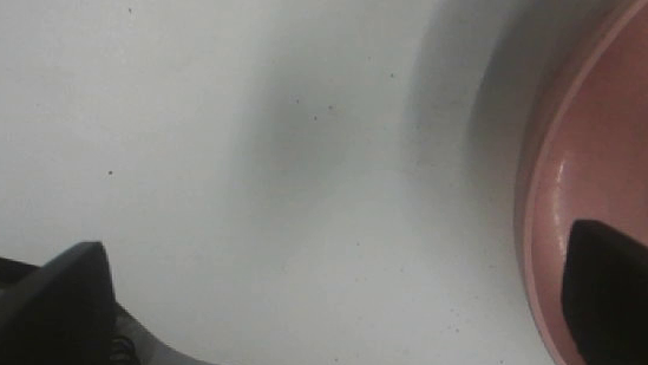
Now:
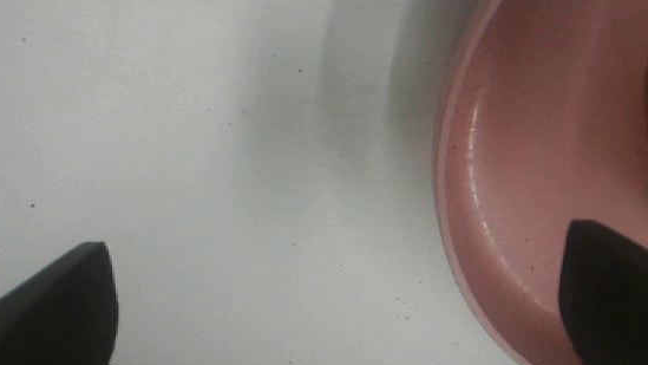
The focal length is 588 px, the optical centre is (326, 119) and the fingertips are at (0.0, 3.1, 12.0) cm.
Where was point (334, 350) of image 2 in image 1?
[378, 353]
